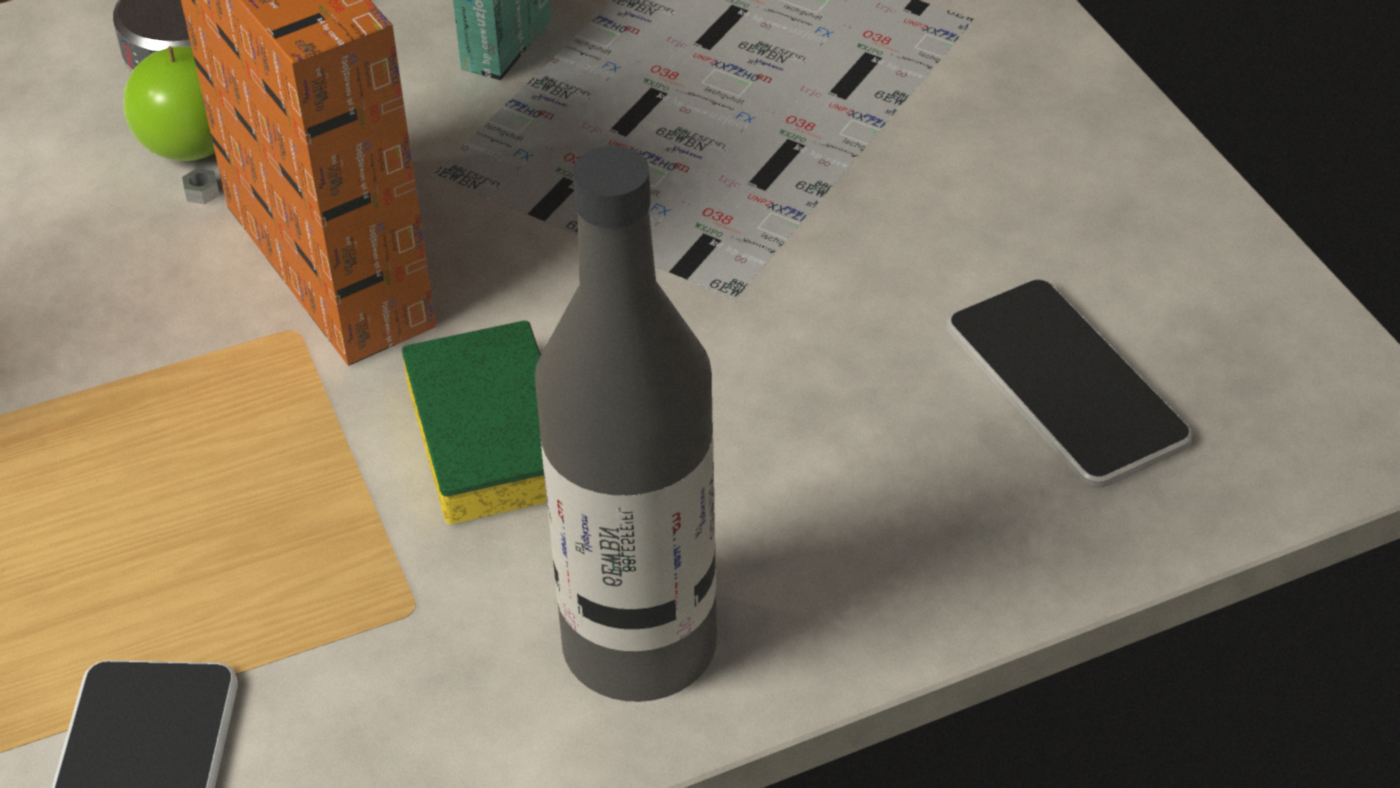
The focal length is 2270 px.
### How do the nut at column 200, row 186 and the box at column 319, row 159 compare, which is closer to the camera? Tell me briefly.
Looks like the box.

### How do the point at column 150, row 19 and the point at column 409, row 174 compare, which is closer to the camera? Tell me briefly.
Looks like the point at column 409, row 174.

### How do the point at column 1073, row 513 and the point at column 848, row 79 compare, which is closer to the camera? Tell me briefly.
Looks like the point at column 1073, row 513.

### How do the sponge at column 479, row 419 and the point at column 33, row 146 compare, which is closer to the camera? Tell me briefly.
Looks like the sponge at column 479, row 419.

### What is the distance between the camera and the point at column 63, row 443? [cm] Tell me briefly.
It's about 120.7 cm away.

### How far into the scene is the point at column 495, row 419, counting from the camera? [cm] Tell me briefly.
Close to 117.5 cm.

